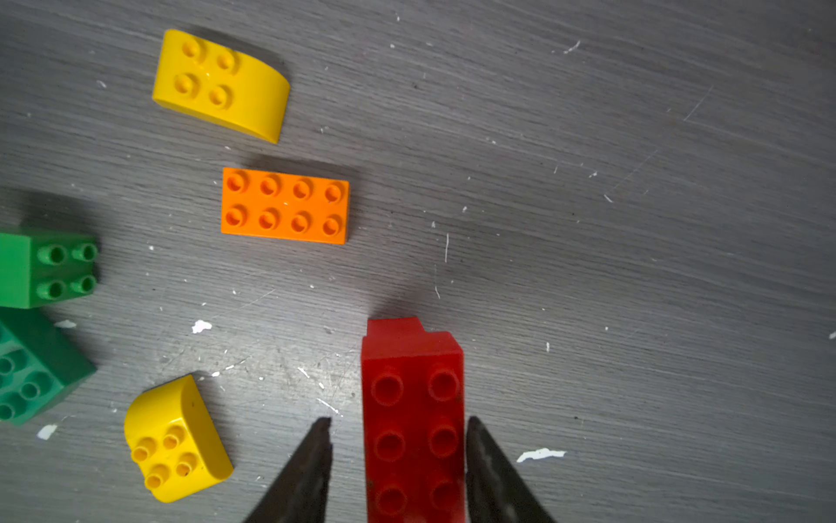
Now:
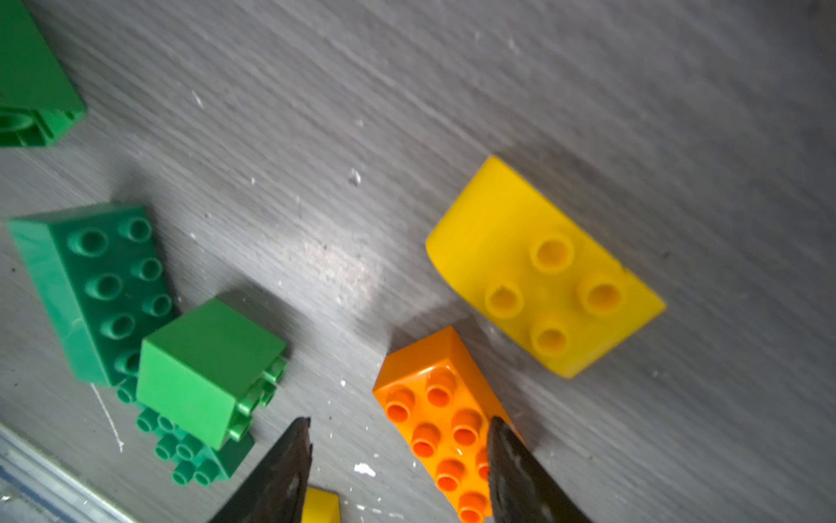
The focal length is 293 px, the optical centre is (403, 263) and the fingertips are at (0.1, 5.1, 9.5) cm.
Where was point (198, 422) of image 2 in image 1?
[3, 286]
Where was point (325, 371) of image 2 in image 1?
[133, 245]
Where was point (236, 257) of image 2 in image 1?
[30, 181]
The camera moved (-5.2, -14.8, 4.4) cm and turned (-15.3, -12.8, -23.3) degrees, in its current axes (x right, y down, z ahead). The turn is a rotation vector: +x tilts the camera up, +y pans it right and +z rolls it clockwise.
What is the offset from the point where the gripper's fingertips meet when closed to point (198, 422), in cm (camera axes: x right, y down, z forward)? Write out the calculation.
Same point in image 1: (3, 286)
Lens distortion: small
Corrected for the turn = (3, 286) rotated by (15.3, 12.8, 23.3) degrees = (159, 87)
Disparity in y = 87 − 422 = -335 px
Pixels from centre = 87 − 263 = -176 px
Depth = (focal length × move down − pixels from centre × move ahead) / disparity = (293 × (-14.8) − (-176) × 4.4) / (-335) = (-4336.4 − (-774.4)) / (-335) = -3562 / (-335) = 10.6 cm
Right of the camera ≈ -7.4 cm
Down from the camera ≈ 5.3 cm
Offset = (right, down, depth) − fingertips = (-7.4, 5.3, 10.6) − (0.1, 5.1, 9.5) = (-7.5, 0.2, 1.1) cm
Would the fingertips close on that exact spot? no
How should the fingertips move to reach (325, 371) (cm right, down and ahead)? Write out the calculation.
Same point in image 1: (133, 245)
Lens distortion: small
Corrected for the turn = (133, 245) rotated by (15.3, 12.8, 23.3) degrees = (256, 85)
Disparity in y = 85 − 371 = -286 px
Pixels from centre = 85 − 263 = -178 px
Depth = (focal length × move down − pixels from centre × move ahead) / disparity = (293 × (-14.8) − (-178) × 4.4) / (-286) = (-4336.4 − (-783.2)) / (-286) = -3553.2 / (-286) = 12.4 cm
Right of the camera ≈ -3.3 cm
Down from the camera ≈ 4.2 cm
Offset = (right, down, depth) − fingertips = (-3.3, 4.2, 12.4) − (0.1, 5.1, 9.5) = (-3.4, -0.9, 2.9) cm
Would the fingertips close on that exact spot? no
